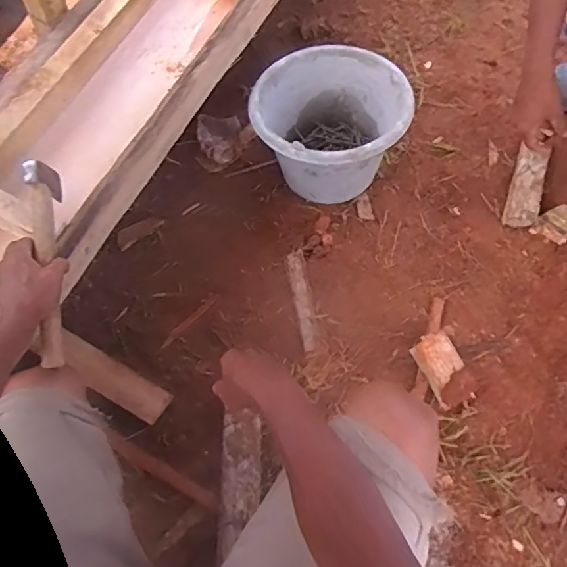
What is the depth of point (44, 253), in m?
0.673
